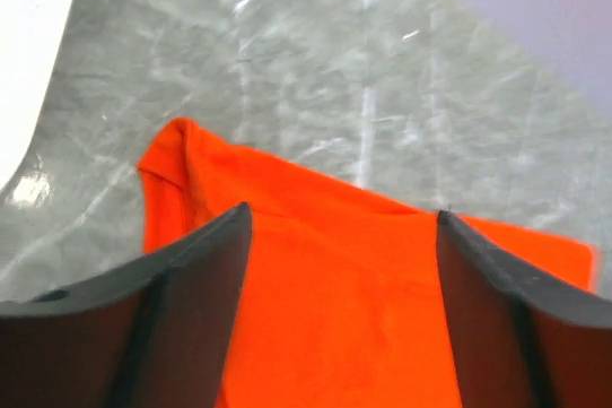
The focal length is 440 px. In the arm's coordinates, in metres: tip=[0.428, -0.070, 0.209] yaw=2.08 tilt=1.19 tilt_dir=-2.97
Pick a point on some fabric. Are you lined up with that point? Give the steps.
Fabric: at (340, 349)
Where the gripper would land if lowered straight down: (169, 230)
Gap right in the image ≈ 0.144 m
Gap up in the image ≈ -0.093 m
Image right, in the arm's axes = (cos(yaw), sin(yaw)) = (cos(2.08), sin(2.08)) = (-0.487, 0.873)
Image up, in the arm's axes = (-sin(yaw), cos(yaw)) = (-0.873, -0.487)
Move = gap right · image right + gap up · image up = 0.144 · (-0.487, 0.873) + (-0.093) · (-0.873, -0.487) = (0.011, 0.171) m
Goal = tip + move = (0.428, -0.070) + (0.011, 0.171) = (0.439, 0.101) m
Length of the move = √(0.011² + 0.171²) = 0.171 m
Lined up (within 0.02 m)? 0.171 ≥ 0.02, so no
